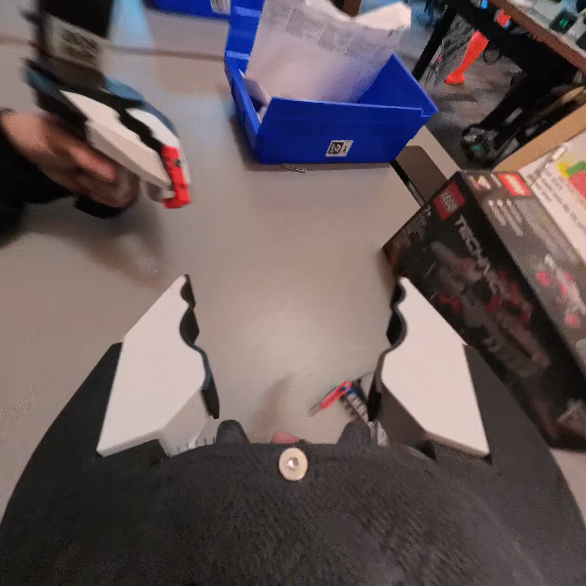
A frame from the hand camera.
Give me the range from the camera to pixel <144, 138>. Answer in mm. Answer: 204
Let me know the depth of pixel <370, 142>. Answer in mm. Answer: 411
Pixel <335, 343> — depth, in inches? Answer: 11.6
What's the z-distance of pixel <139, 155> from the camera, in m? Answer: 0.171
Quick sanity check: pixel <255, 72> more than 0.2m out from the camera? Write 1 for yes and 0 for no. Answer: 1
